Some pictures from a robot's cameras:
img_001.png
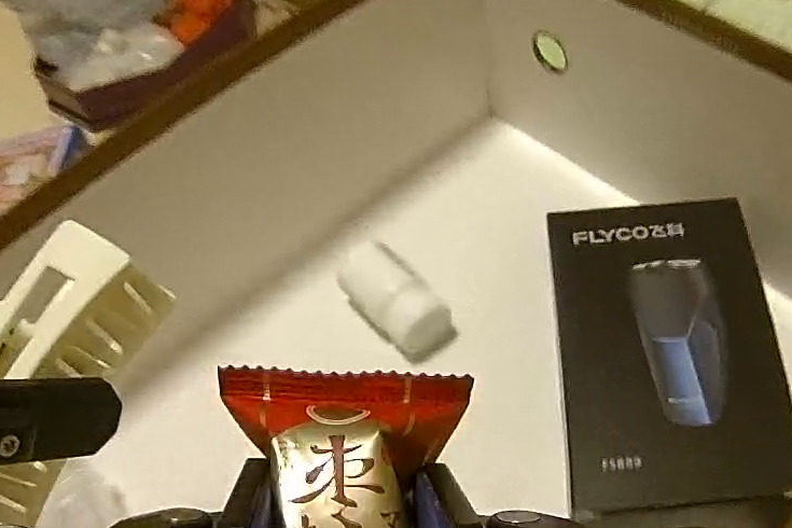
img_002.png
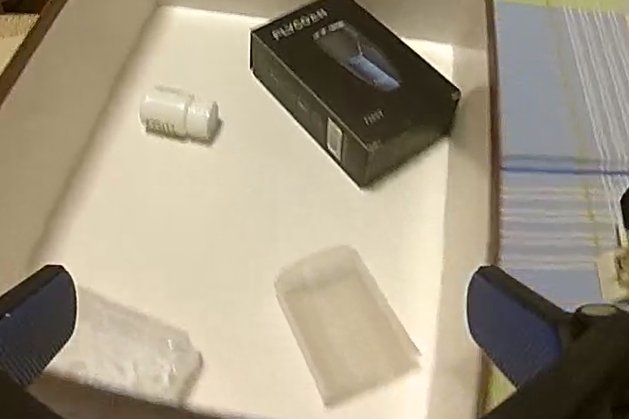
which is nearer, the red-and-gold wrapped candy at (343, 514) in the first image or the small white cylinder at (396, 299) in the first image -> red-and-gold wrapped candy
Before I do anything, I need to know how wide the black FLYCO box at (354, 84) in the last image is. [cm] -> 8.2
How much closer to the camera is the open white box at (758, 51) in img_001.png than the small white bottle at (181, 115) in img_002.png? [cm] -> 17.5
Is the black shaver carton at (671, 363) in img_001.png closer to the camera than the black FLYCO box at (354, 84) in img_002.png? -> yes
